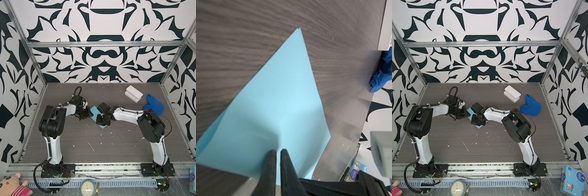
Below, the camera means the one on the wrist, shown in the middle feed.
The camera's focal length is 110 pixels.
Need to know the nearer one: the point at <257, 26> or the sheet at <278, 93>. the point at <257, 26>
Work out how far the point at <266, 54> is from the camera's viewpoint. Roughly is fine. approx. 7 cm
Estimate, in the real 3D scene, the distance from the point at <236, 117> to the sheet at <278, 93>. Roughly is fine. approx. 3 cm
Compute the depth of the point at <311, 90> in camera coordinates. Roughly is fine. approx. 12 cm
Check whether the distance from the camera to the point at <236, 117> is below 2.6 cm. no
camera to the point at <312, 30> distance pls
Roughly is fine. approx. 10 cm
